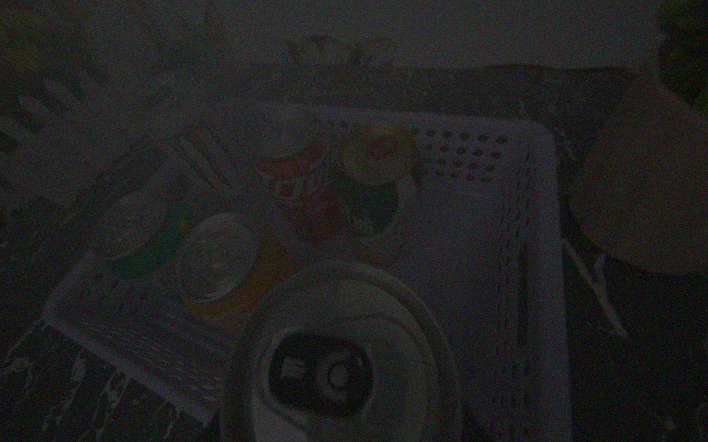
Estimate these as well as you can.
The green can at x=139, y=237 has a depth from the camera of 0.162 m.
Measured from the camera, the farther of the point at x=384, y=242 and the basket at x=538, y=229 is the point at x=384, y=242.
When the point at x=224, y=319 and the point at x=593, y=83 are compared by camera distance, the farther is the point at x=593, y=83.
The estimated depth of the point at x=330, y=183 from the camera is 0.218 m.
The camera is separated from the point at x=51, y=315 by 0.178 m.
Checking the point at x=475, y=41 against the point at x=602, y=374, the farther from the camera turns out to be the point at x=475, y=41.
